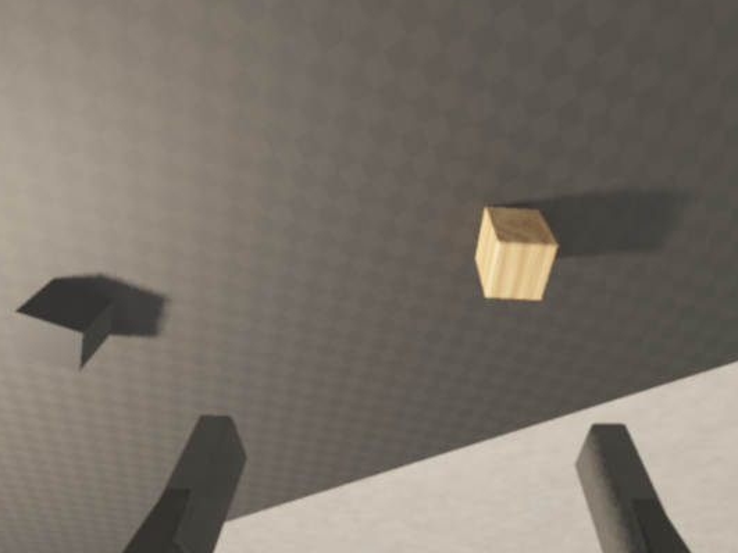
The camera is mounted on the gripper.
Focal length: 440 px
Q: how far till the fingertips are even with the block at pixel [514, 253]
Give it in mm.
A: Something like 117mm.
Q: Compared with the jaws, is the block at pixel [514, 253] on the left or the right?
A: Going by the photo, right.
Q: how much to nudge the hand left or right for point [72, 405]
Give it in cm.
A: Maybe 25.3cm left.
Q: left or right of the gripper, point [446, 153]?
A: Right!
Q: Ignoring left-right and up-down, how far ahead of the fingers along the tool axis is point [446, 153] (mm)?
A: Looks like 156mm.
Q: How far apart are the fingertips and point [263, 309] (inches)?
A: Estimated at 7.7in.
